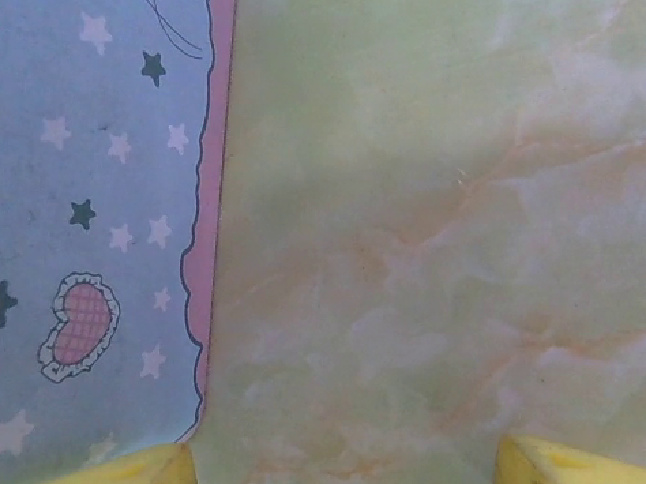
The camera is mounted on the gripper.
What's the distance to the point at (414, 315) from the camera position (cm)?
10.4

I'd like to know which is nearer the camera: the point at (274, 112) or the point at (574, 285).
point at (574, 285)

Give me the depth of the point at (90, 90). Use cm.
9.3

Find the distance between the point at (424, 438) and the camera. Use cm.
10.0

What is the true 3D distance from the point at (90, 90) to the point at (428, 424) (cm)?
8.6

distance from camera to the point at (428, 424) (cm)?
10.0

What's the camera depth reading for the point at (123, 453) (cm)?
10.0

